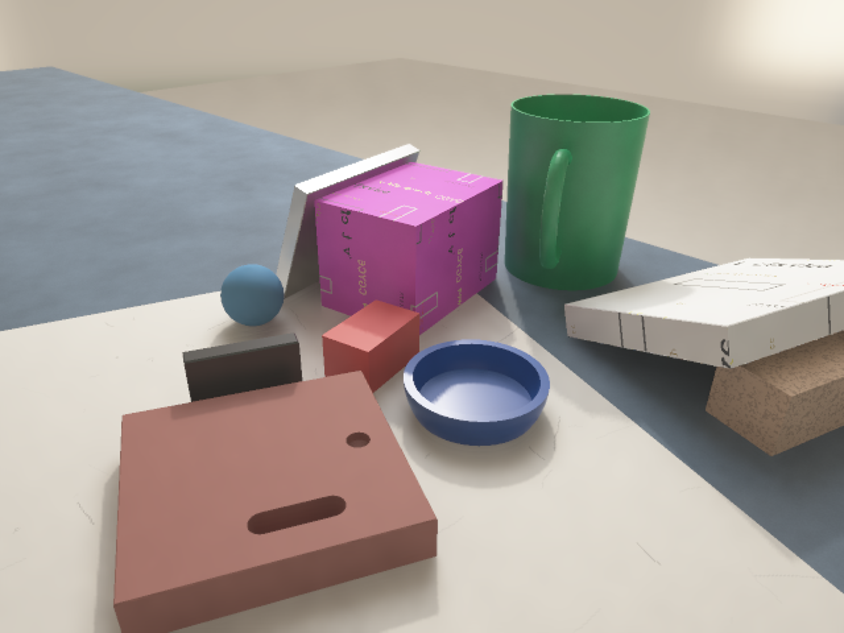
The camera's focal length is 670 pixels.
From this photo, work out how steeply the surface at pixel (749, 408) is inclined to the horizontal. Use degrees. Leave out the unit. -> 90
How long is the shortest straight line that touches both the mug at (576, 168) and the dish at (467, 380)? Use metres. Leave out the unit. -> 0.080
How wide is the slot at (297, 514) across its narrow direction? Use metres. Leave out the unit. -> 0.011
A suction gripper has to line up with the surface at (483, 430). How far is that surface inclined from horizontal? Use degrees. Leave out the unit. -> 80
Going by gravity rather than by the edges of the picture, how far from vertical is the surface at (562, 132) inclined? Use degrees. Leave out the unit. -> 1
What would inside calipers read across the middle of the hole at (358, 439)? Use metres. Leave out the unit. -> 0.010
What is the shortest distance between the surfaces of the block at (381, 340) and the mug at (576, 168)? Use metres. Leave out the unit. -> 0.092
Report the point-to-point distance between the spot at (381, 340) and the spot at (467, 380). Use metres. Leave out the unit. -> 0.050
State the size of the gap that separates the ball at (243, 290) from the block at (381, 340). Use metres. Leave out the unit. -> 0.055
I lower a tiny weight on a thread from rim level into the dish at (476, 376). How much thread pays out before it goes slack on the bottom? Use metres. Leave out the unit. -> 0.014
